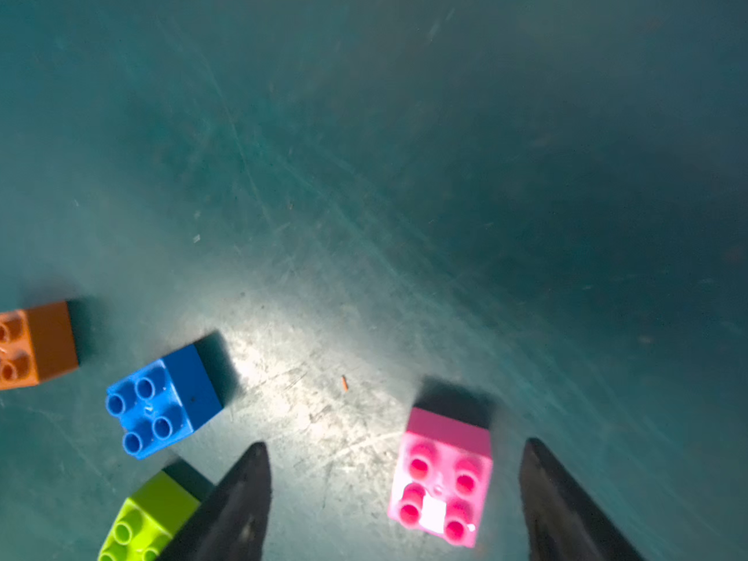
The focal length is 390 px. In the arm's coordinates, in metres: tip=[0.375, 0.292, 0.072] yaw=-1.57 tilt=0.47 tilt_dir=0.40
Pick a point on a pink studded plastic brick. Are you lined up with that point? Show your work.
Pink studded plastic brick: pixel (442, 473)
Where the gripper would land: (416, 388)
Offset right in the image ≈ 0.012 m
Offset up in the image ≈ -0.019 m
Image right, in the arm's axes = (cos(yaw), sin(yaw)) = (cos(-1.57), sin(-1.57)) = (0.001, -1.000)
Image up, in the arm's axes = (-sin(yaw), cos(yaw)) = (1.000, 0.001)
Move = offset right * image right + offset up * image up = 0.012 * (0.001, -1.000) + (-0.019) * (1.000, 0.001) = (-0.019, -0.012) m
Goal = tip + move = (0.375, 0.292) + (-0.019, -0.012) = (0.356, 0.280) m
Length of the move = sqrt((-0.019)^2 + (-0.012)^2) = 0.022 m
Lined up (within 0.02 m)? 0.022 >= 0.02, so no
